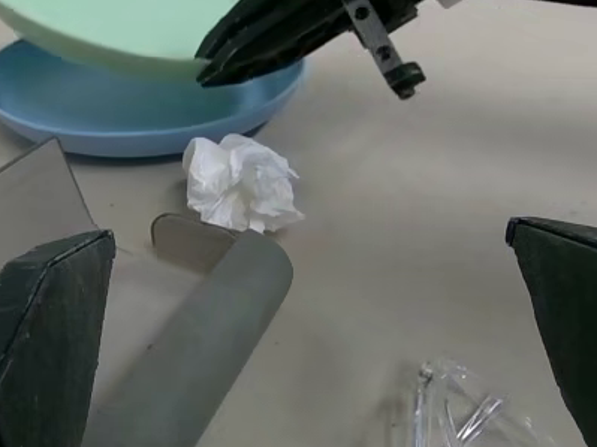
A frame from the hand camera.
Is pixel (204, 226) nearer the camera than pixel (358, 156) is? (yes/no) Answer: Yes.
